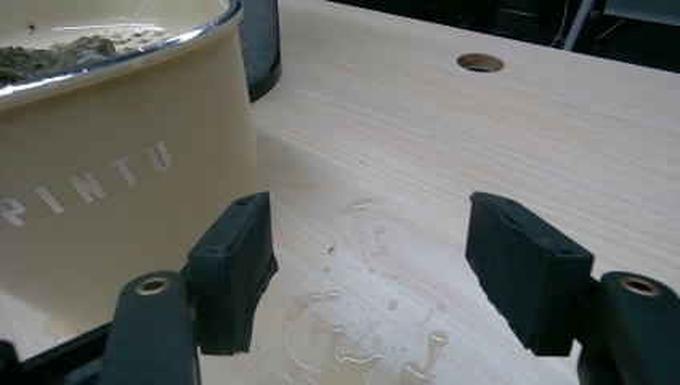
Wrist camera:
Where along the depth axis is the surface at column 379, row 222, counting from the camera (centimeters)? Roughly is fine. 22
Roughly how far is the surface at column 470, row 156 from the surface at column 103, row 255 in the actual scene (centimeters)? Roughly is fine. 24
How far is the surface at column 318, row 132 from me, looking through this camera (centimeters)? Roughly is fine. 29
